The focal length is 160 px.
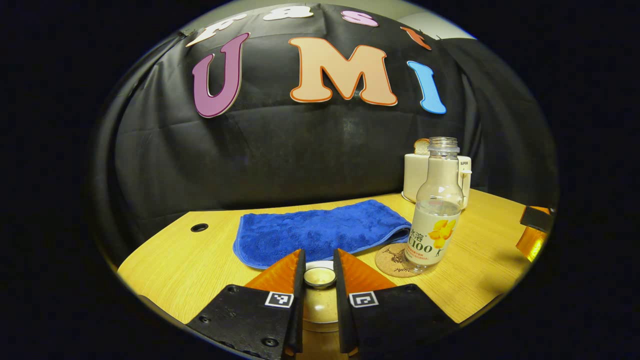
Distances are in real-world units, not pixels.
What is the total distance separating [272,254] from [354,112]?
0.437 meters

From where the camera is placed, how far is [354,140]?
0.436 metres

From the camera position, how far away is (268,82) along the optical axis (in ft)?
1.135

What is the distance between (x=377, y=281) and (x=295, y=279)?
57 millimetres

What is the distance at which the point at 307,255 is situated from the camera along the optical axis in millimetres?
213

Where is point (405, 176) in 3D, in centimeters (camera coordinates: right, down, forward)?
(27.6, -2.4, 46.0)

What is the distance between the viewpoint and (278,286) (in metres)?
0.082

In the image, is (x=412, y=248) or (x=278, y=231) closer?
(x=412, y=248)

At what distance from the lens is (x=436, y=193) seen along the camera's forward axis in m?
0.140

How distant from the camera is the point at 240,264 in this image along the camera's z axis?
204 millimetres

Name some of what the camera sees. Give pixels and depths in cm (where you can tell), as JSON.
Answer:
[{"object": "folded blue towel", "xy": [320, 231], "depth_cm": 26.2}, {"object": "cork coaster", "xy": [391, 260], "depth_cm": 19.7}, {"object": "teacup lid", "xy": [320, 276]}, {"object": "capless water bottle", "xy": [435, 215]}]

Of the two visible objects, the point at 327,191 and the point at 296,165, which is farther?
the point at 327,191

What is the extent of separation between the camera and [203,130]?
1.207 feet

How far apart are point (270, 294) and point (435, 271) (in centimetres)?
22.1

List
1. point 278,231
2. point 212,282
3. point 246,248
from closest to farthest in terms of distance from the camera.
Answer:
point 212,282
point 246,248
point 278,231

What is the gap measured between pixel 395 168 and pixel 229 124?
0.534 meters

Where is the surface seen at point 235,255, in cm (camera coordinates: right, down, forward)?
(-14.9, 14.5, 22.9)

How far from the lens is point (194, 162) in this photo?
1.283 feet
